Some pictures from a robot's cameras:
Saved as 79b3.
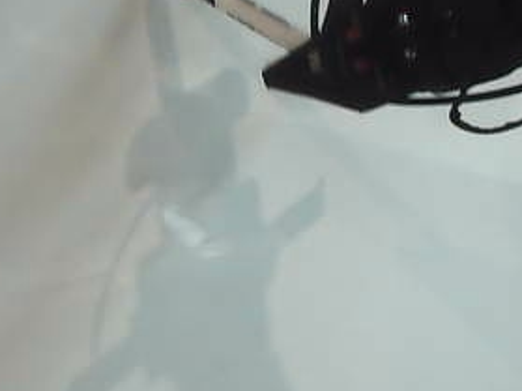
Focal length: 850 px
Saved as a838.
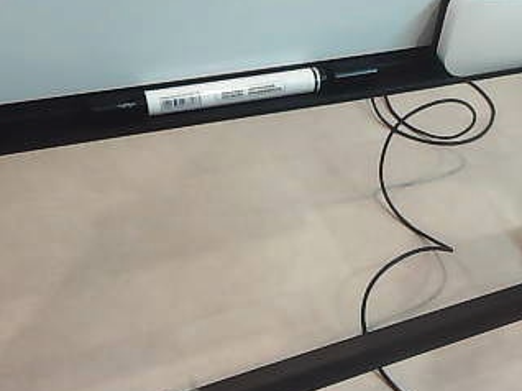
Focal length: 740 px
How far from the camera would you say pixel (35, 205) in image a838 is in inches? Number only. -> 51.7
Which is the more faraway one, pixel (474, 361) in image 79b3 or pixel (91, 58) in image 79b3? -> pixel (474, 361) in image 79b3
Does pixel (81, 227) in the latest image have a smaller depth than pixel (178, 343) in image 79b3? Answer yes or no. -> No.
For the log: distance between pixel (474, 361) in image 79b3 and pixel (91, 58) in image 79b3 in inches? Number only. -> 17.2
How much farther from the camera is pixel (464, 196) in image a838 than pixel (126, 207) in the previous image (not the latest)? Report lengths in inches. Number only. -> 32.5
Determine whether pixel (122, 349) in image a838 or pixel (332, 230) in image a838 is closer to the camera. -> pixel (122, 349) in image a838
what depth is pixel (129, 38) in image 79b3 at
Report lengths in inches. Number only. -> 20.9
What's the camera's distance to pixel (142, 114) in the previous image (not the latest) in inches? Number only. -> 21.5
